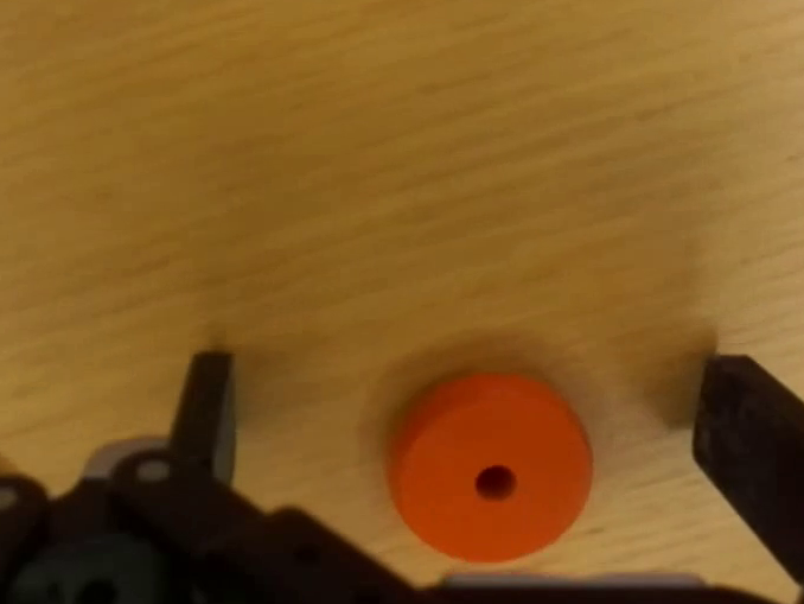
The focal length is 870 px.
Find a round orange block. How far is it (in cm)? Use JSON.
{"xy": [489, 474], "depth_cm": 16.5}
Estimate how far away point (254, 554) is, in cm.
9.1
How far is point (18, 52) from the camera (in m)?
0.143
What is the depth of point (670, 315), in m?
0.160
